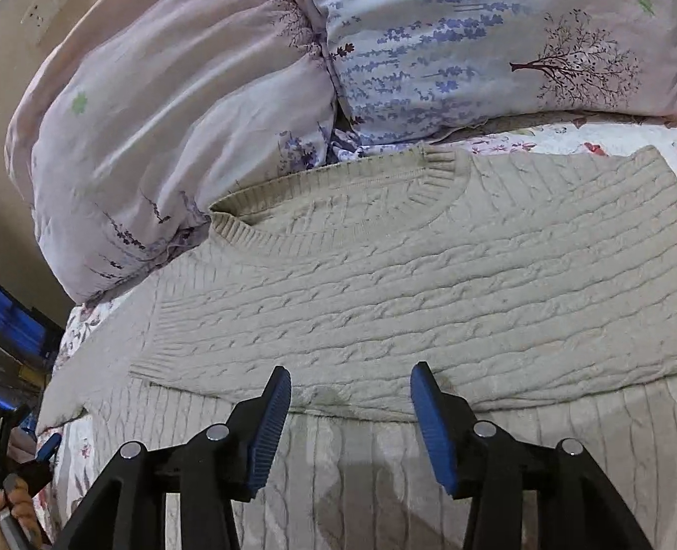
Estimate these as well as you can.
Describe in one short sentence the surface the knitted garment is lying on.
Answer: It is lying on what looks like a bed with a floral-patterned cover.
How far apart, point to point, are the surface at (373, 479) and the pillows at (252, 71)? Roughly is fine.
Answer: 287 millimetres
What is the depth value of the surface at (380, 40)? Roughly is fine.
Answer: 188 millimetres
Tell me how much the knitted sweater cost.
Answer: Can't tell from the photo.
closest to cam between the surface at (373, 479) and the surface at (129, 269)?
Answer: the surface at (373, 479)
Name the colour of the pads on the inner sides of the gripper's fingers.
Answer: Blue.
Hey, which is nearer the camera, the pillows at (252, 71) or the surface at (334, 502)?
Answer: the surface at (334, 502)
